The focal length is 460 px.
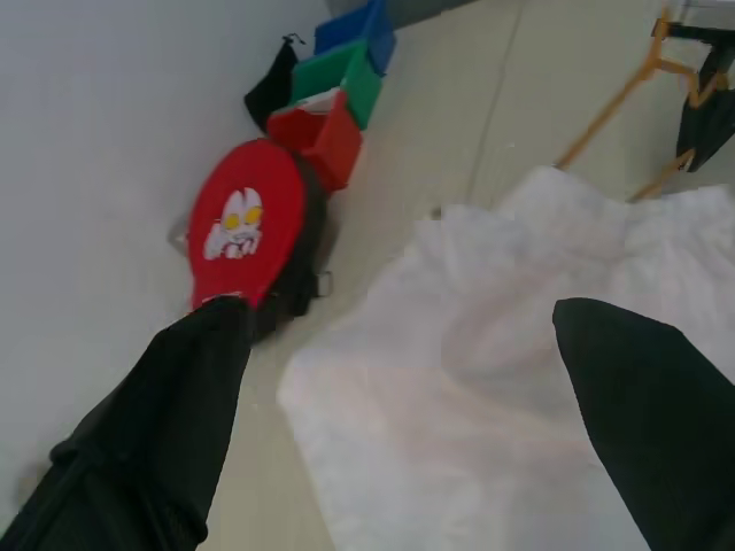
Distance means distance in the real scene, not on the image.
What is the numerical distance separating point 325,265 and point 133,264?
0.26 metres

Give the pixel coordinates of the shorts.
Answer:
[494, 378]

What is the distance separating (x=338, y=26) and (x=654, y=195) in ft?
1.87

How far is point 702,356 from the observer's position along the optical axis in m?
0.07

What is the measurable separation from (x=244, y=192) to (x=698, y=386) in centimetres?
51.1

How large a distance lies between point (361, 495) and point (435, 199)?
310mm

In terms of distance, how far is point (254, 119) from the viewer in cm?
71.6

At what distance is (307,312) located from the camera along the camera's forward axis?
516 millimetres

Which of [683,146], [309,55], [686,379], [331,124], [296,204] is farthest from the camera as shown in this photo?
[309,55]

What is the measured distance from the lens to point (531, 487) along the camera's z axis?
29.9 cm

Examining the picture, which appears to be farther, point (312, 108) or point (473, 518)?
point (312, 108)

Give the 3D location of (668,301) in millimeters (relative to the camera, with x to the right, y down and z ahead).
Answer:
(200, 15, 299)

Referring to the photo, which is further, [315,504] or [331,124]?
[331,124]

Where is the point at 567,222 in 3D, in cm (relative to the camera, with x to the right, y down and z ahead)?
(16.0, -4.5, 36.1)

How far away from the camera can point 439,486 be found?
1.086 feet

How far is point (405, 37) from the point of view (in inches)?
28.90

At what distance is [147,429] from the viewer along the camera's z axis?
0.06 meters

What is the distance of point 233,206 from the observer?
53.0cm
